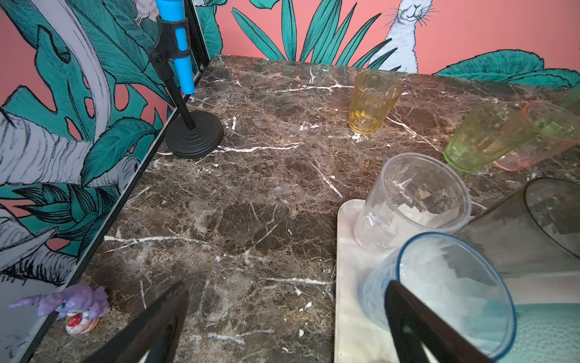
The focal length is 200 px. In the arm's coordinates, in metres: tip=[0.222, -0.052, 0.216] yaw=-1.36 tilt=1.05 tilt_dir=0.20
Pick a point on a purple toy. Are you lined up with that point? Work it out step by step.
Purple toy: pixel (77, 299)
Where the gripper would land if lowered straight down: (279, 311)
Gap right in the image ≈ -0.231 m
Gap up in the image ≈ 0.011 m
Image right, in the arm's axes = (cos(yaw), sin(yaw)) = (cos(-1.36), sin(-1.36)) = (0.209, -0.978)
Image up, in the arm's axes = (-sin(yaw), cos(yaw)) = (0.978, 0.209)
Move = gap right × image right + gap up × image up = -0.231 × (0.209, -0.978) + 0.011 × (0.978, 0.209) = (-0.038, 0.228) m
Goal = tip + move = (0.222, -0.052) + (-0.038, 0.228) = (0.184, 0.176) m
Length of the move = √((-0.038)² + 0.228²) = 0.231 m
Lined up (within 0.02 m)? 0.231 ≥ 0.02, so no
